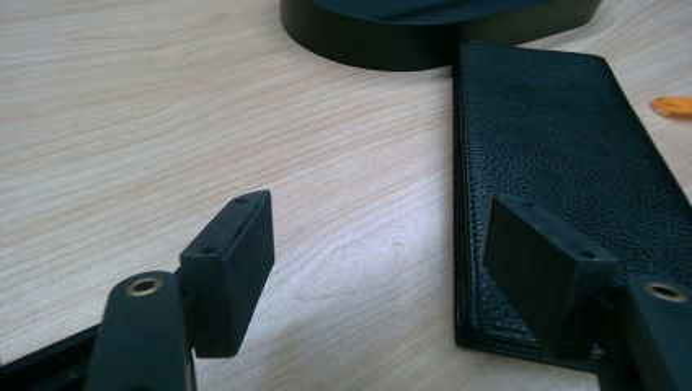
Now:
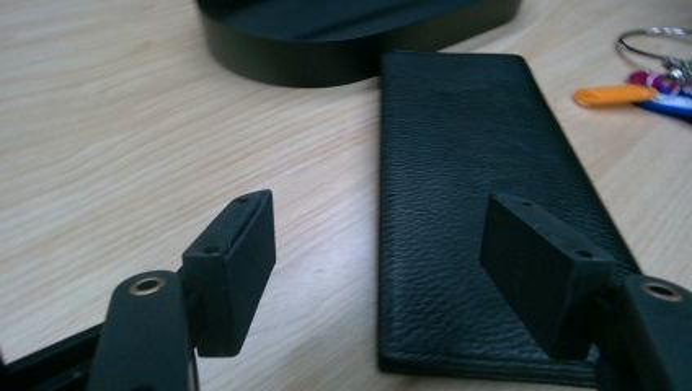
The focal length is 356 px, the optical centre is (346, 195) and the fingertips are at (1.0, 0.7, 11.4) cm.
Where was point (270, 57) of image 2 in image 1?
[344, 36]
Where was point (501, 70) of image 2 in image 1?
[583, 70]
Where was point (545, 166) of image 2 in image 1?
[631, 166]
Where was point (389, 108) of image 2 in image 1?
[468, 96]
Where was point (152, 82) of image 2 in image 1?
[231, 50]
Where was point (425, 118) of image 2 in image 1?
[505, 109]
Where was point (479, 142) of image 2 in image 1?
[561, 137]
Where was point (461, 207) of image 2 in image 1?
[542, 197]
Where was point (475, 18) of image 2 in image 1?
[555, 16]
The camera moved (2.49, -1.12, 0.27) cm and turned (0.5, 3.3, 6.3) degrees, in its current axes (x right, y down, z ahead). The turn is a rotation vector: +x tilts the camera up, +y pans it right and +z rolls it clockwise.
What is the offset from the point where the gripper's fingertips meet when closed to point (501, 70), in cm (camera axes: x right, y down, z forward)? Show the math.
In image 1: (583, 70)
Lens distortion: small
With the camera's turn undone = (583, 70) rotated by (-0.5, -3.3, -6.3) degrees = (540, 55)
Disparity in x = 540 - 501 = 39 px
Pixels from centre = 540 - 346 = 194 px
Depth = (focal length * move right - pixels from centre * move ahead) / disparity = (356 * 2.49 - 194 * 0.27) / 39 = (886.44 - 52.38) / 39 = 834.06 / 39 = 21.4 cm
Right of the camera = (x - centre x) * depth / focal length = (501 - 346) * 21.4 / 356 = 9.3 cm
Down from the camera = (y - centre y) * depth / focal length = (70 - 195) * 21.4 / 356 = -7.5 cm
Offset = (right, down, depth) - fingertips = (9.3, -7.5, 21.4) - (1.0, 0.7, 11.4) = (8.3, -8.2, 10.0) cm
Between the fingers? no
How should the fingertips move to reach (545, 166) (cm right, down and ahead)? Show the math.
In image 1: (631, 166)
Lens distortion: small
With the camera's turn undone = (631, 166) rotated by (-0.5, -3.3, -6.3) degrees = (594, 142)
Disparity in x = 594 - 545 = 49 px
Pixels from centre = 594 - 346 = 248 px
Depth = (focal length * move right - pixels from centre * move ahead) / disparity = (356 * 2.49 - 248 * 0.27) / 49 = (886.44 - 66.96) / 49 = 819.48 / 49 = 16.7 cm
Right of the camera = (x - centre x) * depth / focal length = (545 - 346) * 16.7 / 356 = 9.3 cm
Down from the camera = (y - centre y) * depth / focal length = (166 - 195) * 16.7 / 356 = -1.4 cm
Offset = (right, down, depth) - fingertips = (9.3, -1.4, 16.7) - (1.0, 0.7, 11.4) = (8.3, -2.1, 5.3) cm
Between the fingers? no
